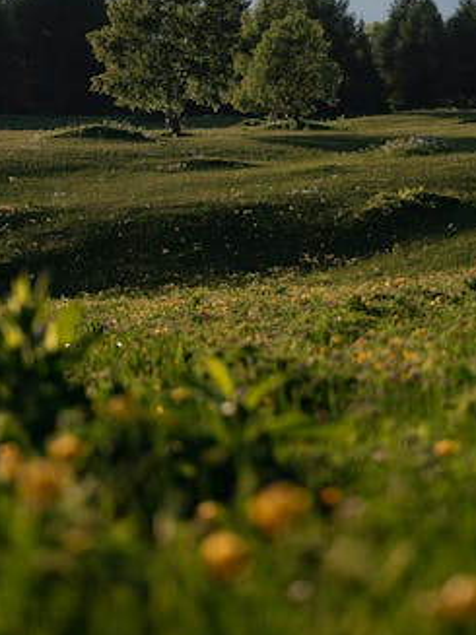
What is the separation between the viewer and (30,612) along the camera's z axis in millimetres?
2835

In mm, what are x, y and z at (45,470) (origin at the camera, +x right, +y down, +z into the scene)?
(-596, 471, 3209)

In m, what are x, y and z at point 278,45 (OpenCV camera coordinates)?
(2.77, -18.94, 66.46)

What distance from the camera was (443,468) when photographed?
4.36 metres

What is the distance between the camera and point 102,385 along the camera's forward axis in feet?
23.0

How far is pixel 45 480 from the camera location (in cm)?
315

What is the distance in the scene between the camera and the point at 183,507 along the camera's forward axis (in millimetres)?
4134

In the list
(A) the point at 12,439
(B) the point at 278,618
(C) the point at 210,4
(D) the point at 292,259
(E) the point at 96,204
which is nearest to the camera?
(B) the point at 278,618

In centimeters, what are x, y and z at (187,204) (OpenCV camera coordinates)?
(-168, -374, 3237)

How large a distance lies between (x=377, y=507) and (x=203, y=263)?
24.2 meters

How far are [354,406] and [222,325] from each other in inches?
262

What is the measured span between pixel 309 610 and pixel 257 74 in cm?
6702

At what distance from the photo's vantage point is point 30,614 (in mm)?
2833

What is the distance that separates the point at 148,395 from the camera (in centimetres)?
646

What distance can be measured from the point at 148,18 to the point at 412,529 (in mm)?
60807

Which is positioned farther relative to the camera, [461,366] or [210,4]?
[210,4]

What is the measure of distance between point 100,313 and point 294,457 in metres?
13.1

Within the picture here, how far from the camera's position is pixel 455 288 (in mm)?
14988

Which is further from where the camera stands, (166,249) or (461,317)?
(166,249)

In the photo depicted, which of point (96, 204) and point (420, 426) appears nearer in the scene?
point (420, 426)

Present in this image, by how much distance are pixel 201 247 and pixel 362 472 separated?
24.3 m

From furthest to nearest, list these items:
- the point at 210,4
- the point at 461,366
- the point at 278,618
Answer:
the point at 210,4
the point at 461,366
the point at 278,618

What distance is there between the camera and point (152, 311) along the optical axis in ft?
56.7
